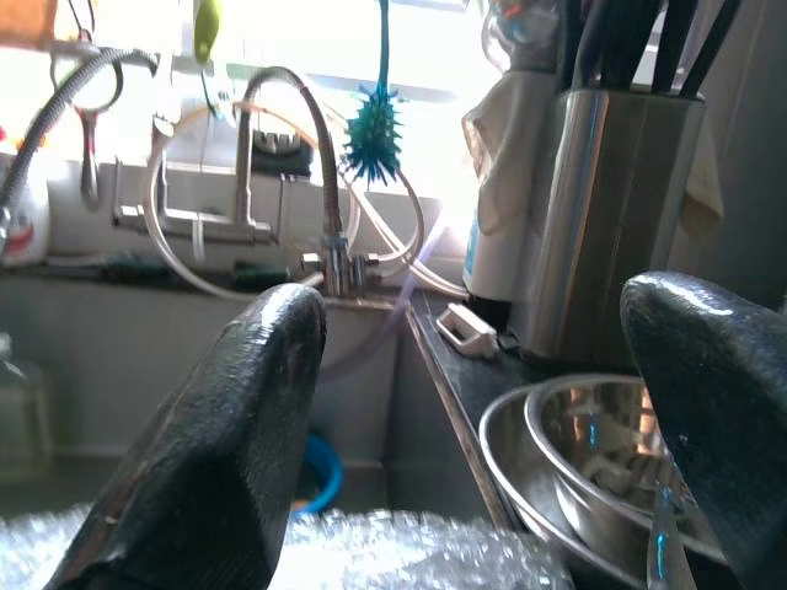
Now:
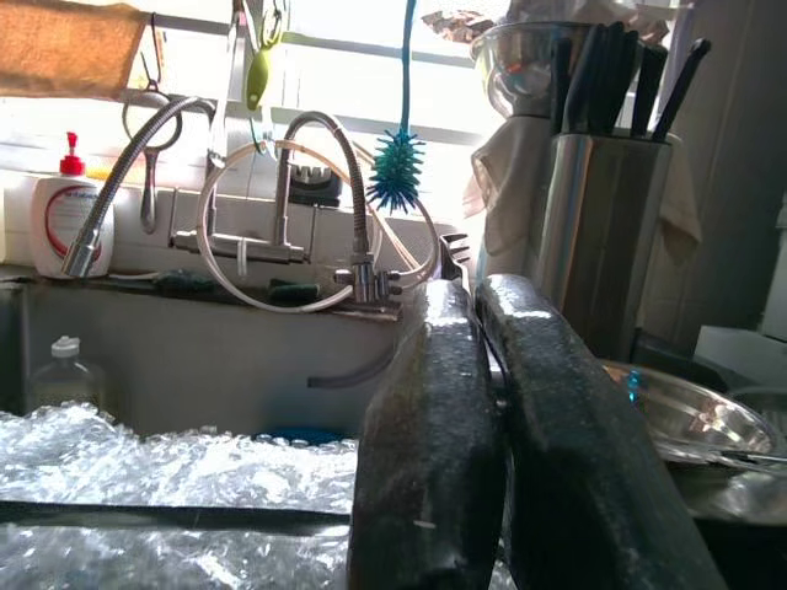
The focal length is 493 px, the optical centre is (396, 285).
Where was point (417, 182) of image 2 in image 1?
[398, 150]
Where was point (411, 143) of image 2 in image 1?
[391, 103]
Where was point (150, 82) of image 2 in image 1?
[82, 33]
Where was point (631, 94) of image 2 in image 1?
[653, 42]
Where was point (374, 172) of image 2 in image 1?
[348, 138]
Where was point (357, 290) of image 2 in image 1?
[329, 280]
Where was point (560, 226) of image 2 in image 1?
[568, 202]
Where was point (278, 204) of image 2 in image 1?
[239, 177]
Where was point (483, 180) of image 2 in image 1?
[476, 146]
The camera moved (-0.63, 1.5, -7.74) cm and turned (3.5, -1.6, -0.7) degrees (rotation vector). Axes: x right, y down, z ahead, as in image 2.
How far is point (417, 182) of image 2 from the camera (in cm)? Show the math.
Same point in image 1: (398, 150)
Lens distortion: small
Without the rotation = (398, 150) rotated by (-3.5, 1.6, 0.7) degrees = (413, 182)
Disparity in x = 413 - 417 = -4 px, too small to triangulate
Depth by eye: about 52.9 cm
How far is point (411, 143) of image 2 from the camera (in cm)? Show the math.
Same point in image 1: (391, 103)
Lens distortion: small
Without the rotation = (391, 103) rotated by (-3.5, 1.6, 0.7) degrees = (407, 137)
Disparity in y = 137 - 143 = -6 px, too small to triangulate
Depth by eye: about 53.8 cm
